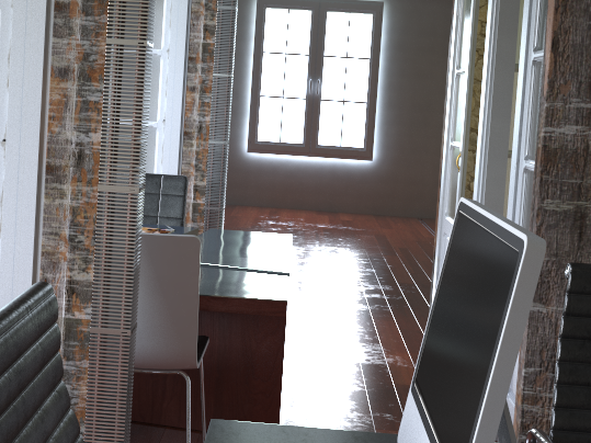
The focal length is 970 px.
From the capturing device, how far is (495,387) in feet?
3.74

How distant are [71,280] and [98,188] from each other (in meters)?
0.27

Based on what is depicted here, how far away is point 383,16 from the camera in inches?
476

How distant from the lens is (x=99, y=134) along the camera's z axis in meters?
2.63

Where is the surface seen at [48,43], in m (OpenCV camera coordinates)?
(-0.68, -0.49, 2.63)

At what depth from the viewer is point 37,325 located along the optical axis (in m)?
1.50

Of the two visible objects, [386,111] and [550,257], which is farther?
[386,111]

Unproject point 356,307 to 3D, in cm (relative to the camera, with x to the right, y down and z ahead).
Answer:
(41, 58, 664)

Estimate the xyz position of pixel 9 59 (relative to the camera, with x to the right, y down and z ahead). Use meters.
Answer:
(-0.79, -0.45, 2.63)

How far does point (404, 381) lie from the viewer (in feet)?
16.2

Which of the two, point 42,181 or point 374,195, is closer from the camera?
point 42,181

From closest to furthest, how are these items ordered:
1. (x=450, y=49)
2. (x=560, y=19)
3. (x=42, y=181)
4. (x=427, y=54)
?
(x=560, y=19)
(x=42, y=181)
(x=450, y=49)
(x=427, y=54)

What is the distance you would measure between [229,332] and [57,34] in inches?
65.6

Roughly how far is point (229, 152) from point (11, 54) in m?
9.72

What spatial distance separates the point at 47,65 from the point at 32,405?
140 cm

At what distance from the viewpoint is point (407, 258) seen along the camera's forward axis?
8.98 meters

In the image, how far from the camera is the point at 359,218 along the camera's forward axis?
11.8 meters

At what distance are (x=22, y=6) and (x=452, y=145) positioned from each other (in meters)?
3.61

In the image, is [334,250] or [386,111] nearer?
[334,250]

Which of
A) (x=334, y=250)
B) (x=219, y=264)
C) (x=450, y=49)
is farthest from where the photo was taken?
(x=334, y=250)

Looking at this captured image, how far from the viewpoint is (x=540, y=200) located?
8.37ft

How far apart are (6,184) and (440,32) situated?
33.0 ft

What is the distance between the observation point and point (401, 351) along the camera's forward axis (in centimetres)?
554
